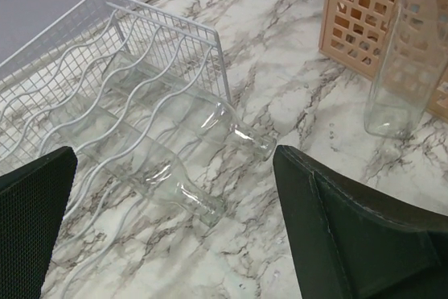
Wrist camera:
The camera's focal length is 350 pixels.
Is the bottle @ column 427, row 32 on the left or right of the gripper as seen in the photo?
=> Right
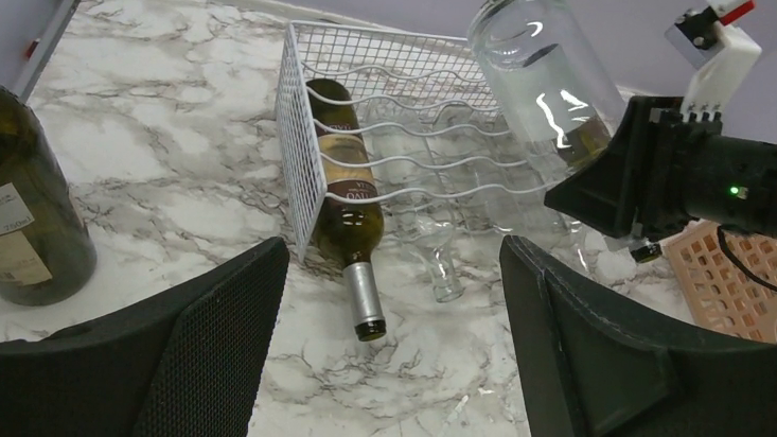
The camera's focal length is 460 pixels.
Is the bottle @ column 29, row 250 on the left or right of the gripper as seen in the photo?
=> Left
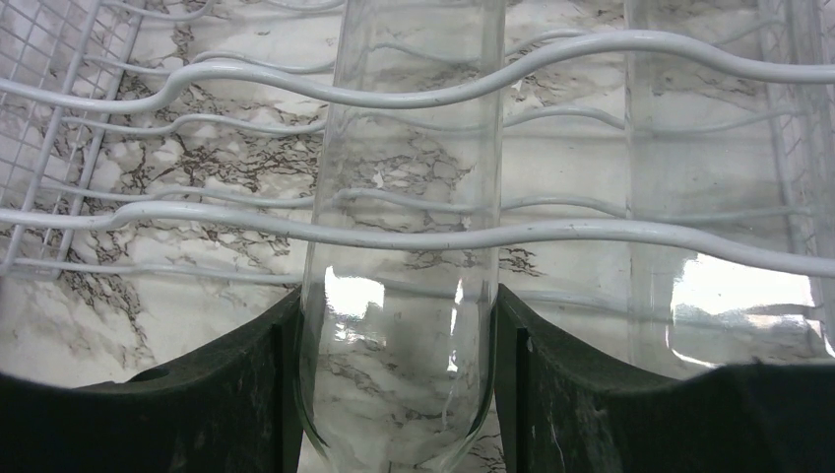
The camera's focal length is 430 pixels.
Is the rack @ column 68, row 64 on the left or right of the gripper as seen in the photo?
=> Left
